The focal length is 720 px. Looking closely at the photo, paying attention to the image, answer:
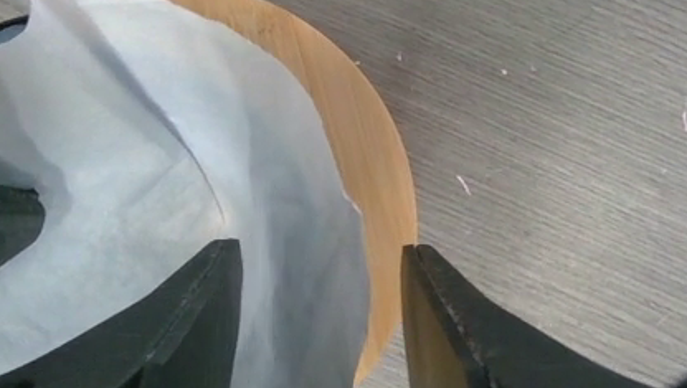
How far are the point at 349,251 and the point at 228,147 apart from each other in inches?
1.18

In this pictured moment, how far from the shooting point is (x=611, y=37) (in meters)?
0.30

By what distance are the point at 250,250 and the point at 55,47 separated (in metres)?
0.05

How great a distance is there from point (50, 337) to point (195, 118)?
0.06 metres

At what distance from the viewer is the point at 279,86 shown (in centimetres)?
12.9

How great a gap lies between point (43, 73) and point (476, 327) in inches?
3.28

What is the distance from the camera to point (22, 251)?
14.6cm

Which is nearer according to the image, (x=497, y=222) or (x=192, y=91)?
(x=192, y=91)

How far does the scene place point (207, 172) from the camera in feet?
0.44

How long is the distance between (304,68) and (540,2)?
0.541ft

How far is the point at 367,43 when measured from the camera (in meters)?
0.31

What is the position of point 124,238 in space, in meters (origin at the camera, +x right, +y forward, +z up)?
(-0.045, 0.145, -0.009)

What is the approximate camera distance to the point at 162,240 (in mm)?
145

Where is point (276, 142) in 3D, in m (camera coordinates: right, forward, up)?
(-0.012, 0.132, 0.010)

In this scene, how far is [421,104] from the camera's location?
0.31 metres

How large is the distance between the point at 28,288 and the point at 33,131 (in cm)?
3.5

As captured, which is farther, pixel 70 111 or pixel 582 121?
pixel 582 121

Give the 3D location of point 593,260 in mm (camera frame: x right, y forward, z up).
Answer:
(108, 311, -28)

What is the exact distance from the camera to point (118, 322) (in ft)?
0.32

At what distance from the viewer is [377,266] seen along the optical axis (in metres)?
0.18

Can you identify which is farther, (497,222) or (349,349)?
(497,222)
